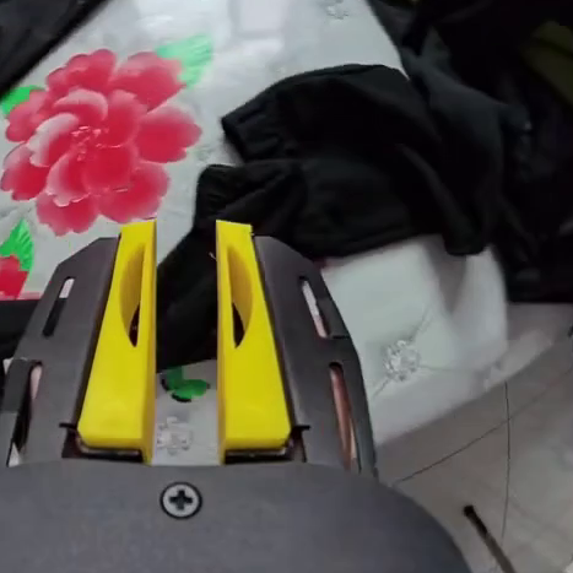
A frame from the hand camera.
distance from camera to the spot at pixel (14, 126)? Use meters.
It's about 0.243 meters away.
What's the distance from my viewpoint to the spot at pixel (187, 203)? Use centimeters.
Depth: 27.0 centimeters.
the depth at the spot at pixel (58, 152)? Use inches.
Looks like 9.9 inches.
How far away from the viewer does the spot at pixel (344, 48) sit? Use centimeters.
Maybe 31.4 centimeters.
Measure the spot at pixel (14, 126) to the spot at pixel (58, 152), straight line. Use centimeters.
Approximately 7.0 centimeters.
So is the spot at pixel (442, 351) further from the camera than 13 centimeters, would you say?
yes
